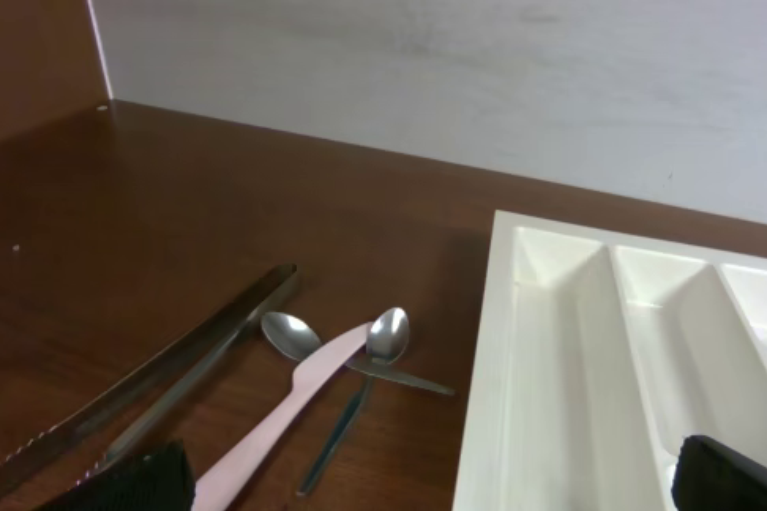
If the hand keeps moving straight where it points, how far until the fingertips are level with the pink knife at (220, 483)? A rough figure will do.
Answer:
around 11 centimetres
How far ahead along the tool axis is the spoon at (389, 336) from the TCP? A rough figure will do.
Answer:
around 21 centimetres
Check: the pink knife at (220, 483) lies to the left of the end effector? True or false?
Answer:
true
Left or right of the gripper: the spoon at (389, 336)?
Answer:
left
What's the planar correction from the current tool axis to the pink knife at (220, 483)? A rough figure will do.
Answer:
left 11 centimetres; down 13 centimetres
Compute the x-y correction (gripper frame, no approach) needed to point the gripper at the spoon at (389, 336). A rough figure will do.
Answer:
left 3 centimetres; down 10 centimetres
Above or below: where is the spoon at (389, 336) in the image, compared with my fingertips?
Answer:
above
